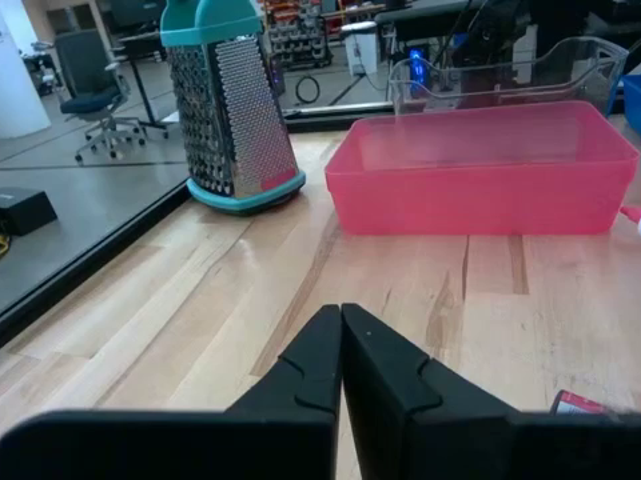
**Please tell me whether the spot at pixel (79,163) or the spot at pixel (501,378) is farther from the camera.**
The spot at pixel (79,163).

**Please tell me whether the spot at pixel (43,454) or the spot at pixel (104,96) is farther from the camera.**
The spot at pixel (104,96).

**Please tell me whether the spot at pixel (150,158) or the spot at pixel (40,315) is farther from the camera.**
The spot at pixel (150,158).

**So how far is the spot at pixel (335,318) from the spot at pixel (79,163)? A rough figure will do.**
About 473 cm.

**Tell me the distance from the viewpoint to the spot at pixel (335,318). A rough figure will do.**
About 10 cm.

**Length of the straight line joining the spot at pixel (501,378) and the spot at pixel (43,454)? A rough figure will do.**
About 27 cm.

